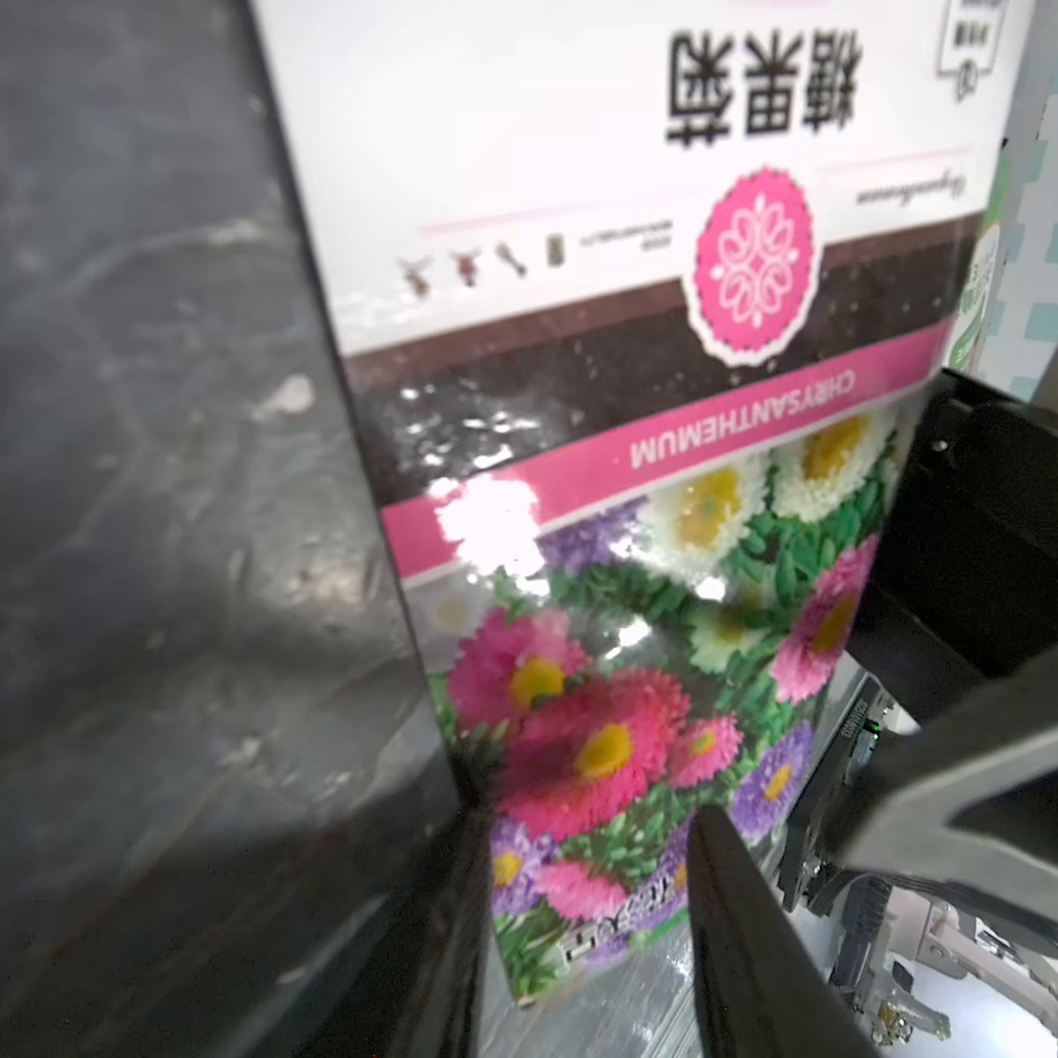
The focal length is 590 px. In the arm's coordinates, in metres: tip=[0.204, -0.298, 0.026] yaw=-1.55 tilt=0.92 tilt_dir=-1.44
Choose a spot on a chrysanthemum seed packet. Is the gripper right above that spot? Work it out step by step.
Chrysanthemum seed packet: at (641, 214)
Spot straight below the gripper: (535, 817)
Offset right in the image ≈ 0.007 m
Offset up in the image ≈ 0.086 m
Image right, in the arm's axes = (cos(yaw), sin(yaw)) = (cos(-1.55), sin(-1.55)) = (0.021, -1.000)
Image up, in the arm's axes = (-sin(yaw), cos(yaw)) = (1.000, 0.021)
Move = offset right · image right + offset up · image up = 0.007 · (0.021, -1.000) + 0.086 · (1.000, 0.021) = (0.086, -0.005) m
Target = tip + move = (0.204, -0.298) + (0.086, -0.005) = (0.290, -0.303) m
Length of the move = √(0.086² + (-0.005)²) = 0.086 m
Lined up (within 0.02 m)? 0.086 ≥ 0.02, so no
